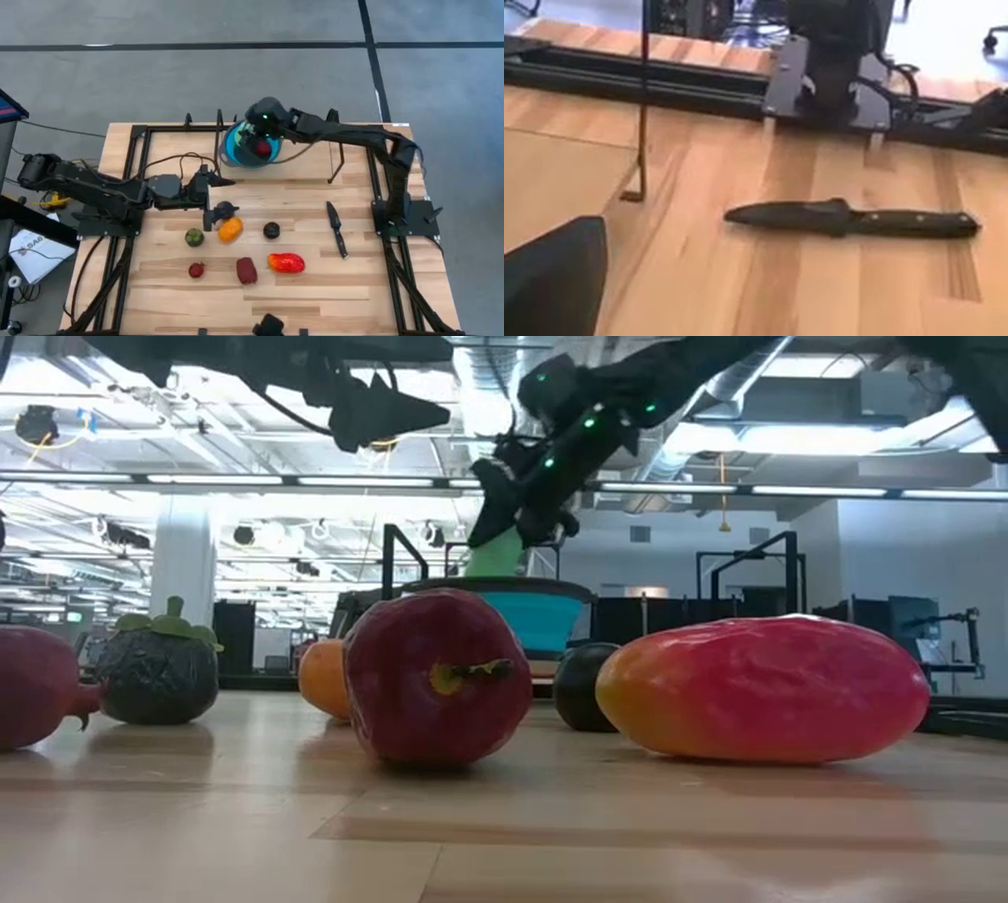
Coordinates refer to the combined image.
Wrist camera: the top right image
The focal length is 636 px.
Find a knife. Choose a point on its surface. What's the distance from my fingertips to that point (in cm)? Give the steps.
Where the fingertips would meet: at (830, 246), depth ≈ 11.0 cm
Knife: at (856, 221), depth ≈ 50.3 cm
Ahead = object depth - fingertip depth = 50.3 - 11.0 = 39.3 cm
Right of the fingertips ≈ 5.7 cm
Down from the fingertips ≈ 4.9 cm
Total distance = √(ahead² + right² + down²) = √(39.3² + 5.7² + 4.9²) = 40.0 cm
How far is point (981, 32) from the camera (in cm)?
312.3
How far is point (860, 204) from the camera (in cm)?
54.1
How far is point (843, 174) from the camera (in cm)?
57.6
